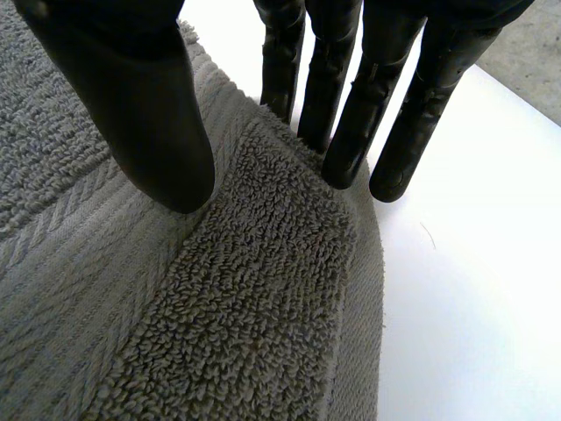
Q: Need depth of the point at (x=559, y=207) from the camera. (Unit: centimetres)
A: around 33.1 centimetres
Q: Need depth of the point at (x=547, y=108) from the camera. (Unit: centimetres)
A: around 46.8 centimetres
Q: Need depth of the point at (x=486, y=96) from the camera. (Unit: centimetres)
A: around 43.1 centimetres
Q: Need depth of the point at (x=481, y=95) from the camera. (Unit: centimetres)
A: around 42.6 centimetres
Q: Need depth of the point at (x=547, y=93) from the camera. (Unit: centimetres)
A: around 46.4 centimetres
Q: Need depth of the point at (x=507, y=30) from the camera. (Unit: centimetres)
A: around 47.3 centimetres
